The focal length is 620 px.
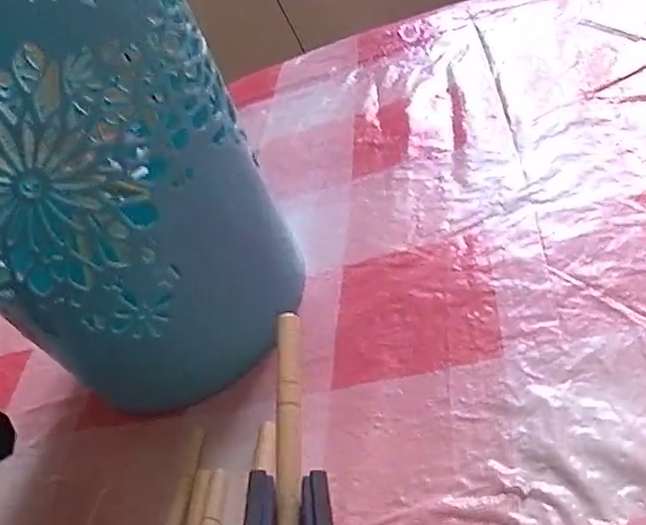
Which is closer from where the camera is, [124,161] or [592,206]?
[124,161]

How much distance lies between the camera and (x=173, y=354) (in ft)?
0.637

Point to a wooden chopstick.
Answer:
(287, 392)

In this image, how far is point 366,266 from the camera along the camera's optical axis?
225mm

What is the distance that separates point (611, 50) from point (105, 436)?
11.02 inches

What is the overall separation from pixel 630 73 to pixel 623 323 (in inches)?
5.53

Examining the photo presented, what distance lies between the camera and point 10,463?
0.741ft

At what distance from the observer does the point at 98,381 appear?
0.669 feet

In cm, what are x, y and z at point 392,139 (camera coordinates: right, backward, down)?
(3.2, -28.1, -5.7)

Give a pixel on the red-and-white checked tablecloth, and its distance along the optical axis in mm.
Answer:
[642, 312], 160 mm

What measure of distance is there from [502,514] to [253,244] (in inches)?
4.48

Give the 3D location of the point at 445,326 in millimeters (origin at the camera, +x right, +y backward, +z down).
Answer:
(38, -189, 19)

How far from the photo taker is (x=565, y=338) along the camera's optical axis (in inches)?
6.54

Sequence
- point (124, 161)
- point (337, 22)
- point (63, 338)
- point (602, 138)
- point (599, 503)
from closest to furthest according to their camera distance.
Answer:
point (599, 503)
point (124, 161)
point (63, 338)
point (602, 138)
point (337, 22)

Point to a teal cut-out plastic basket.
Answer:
[79,191]

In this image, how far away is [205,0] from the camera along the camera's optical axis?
113.1cm

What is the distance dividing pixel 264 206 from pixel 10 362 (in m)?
0.170

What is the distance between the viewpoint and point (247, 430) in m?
0.192

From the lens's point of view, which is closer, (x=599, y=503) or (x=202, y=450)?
(x=599, y=503)

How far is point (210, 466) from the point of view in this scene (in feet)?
0.611
